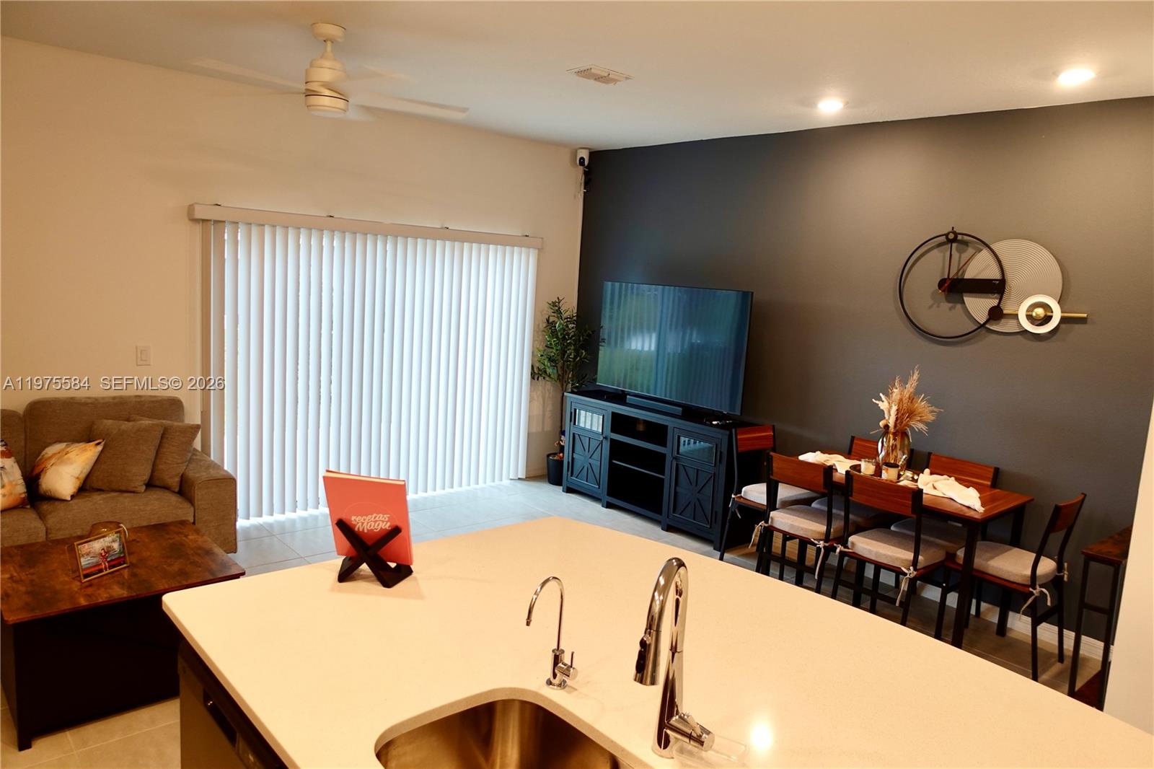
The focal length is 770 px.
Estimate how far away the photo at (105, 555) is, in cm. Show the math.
Edges: (77, 561), (126, 546)
Actual size ≈ 20.4 cm
Size in pixels = √((126 - 77)² + (561 - 546)²) = 51 px
Depth = focal length × actual size / size in pixels = 770 × 20.4 / 51 = 308.0 cm
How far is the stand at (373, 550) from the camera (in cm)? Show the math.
Edges: (338, 571), (413, 571)
Actual size ≈ 20.5 cm
Size in pixels = 413 - 338 = 75 px
Depth = focal length × actual size / size in pixels = 770 × 20.5 / 75 = 210.5 cm
